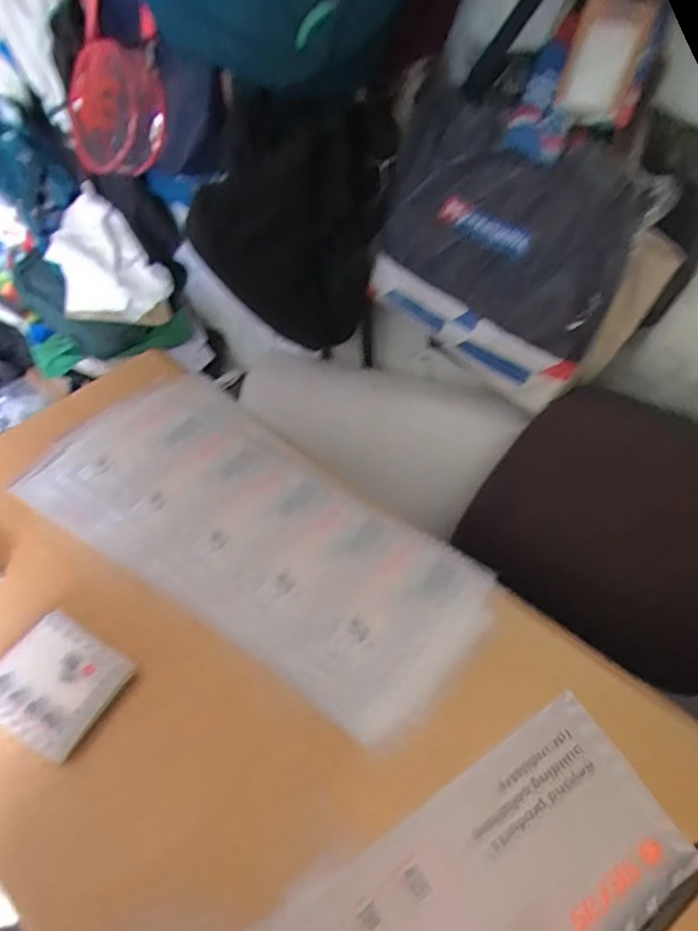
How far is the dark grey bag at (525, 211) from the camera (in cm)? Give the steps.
Opposite edges: (390, 182), (621, 280)
True span ~ 33.5 cm
Apparent span = sqrt((621 - 390)**2 + (280 - 182)**2) = 251 px
Focal length ~ 600 px
Depth = focal length * true span / apparent span = 600 * 33.5 / 251 = 80.1 cm
